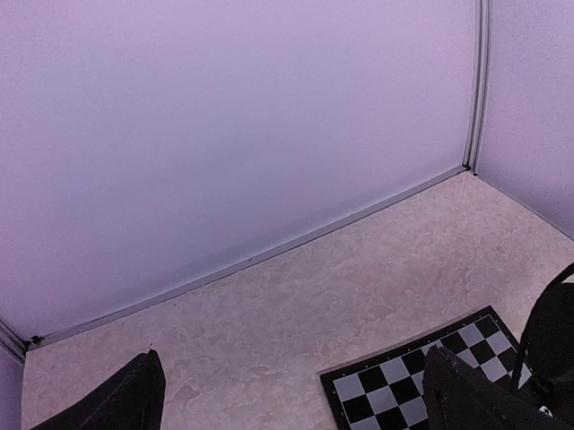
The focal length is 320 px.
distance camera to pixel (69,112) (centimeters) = 34.9
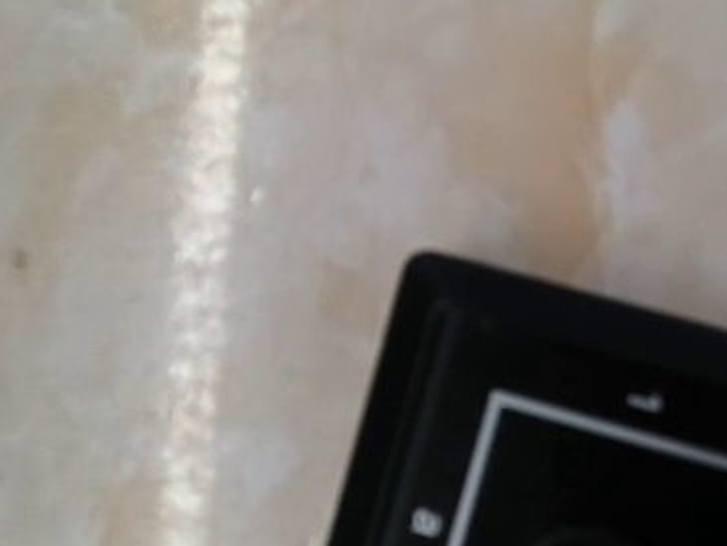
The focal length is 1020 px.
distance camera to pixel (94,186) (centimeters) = 14.5
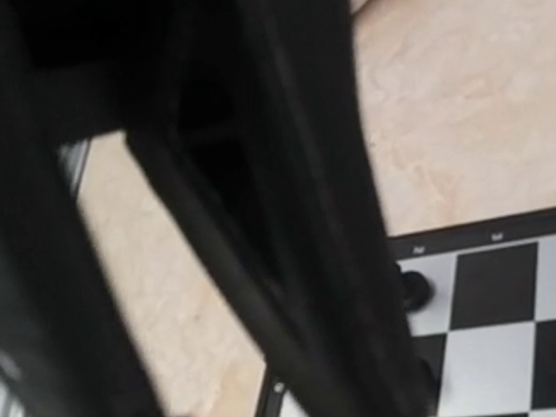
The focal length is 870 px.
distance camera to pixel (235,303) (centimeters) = 12.0
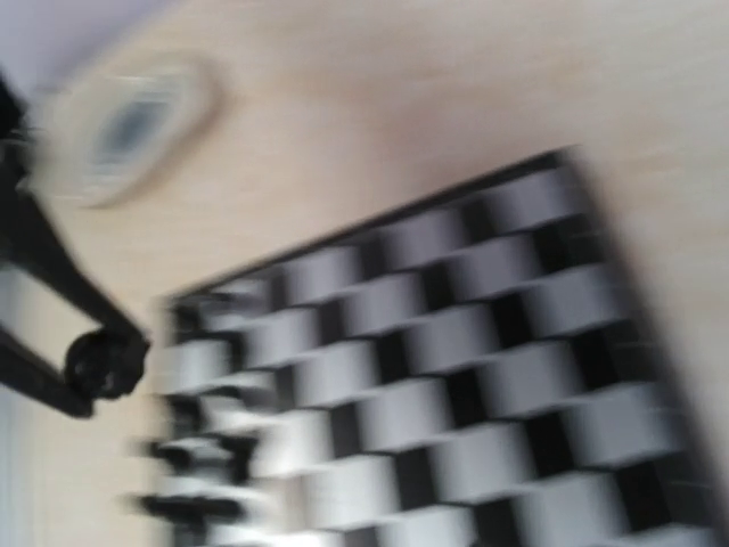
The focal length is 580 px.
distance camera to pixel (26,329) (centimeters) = 48.7
